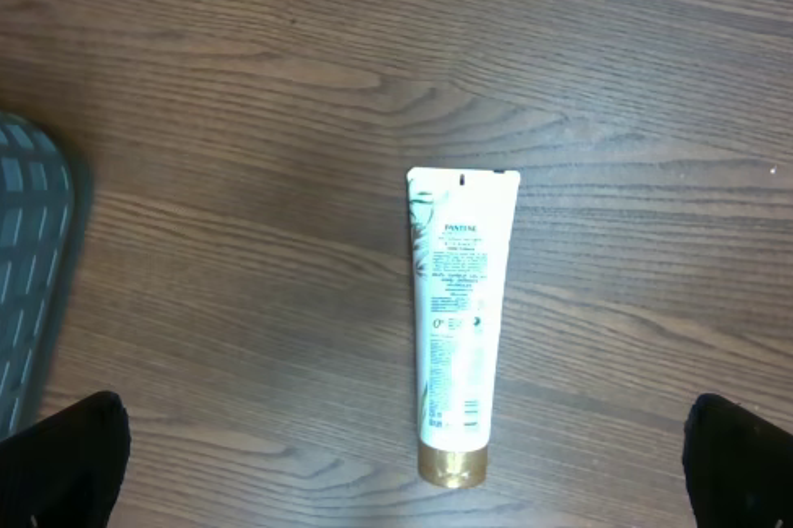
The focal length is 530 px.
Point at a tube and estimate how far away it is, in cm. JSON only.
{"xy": [463, 200], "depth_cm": 36.5}
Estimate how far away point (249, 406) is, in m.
0.405
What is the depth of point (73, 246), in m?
0.403
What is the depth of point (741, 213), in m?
0.365
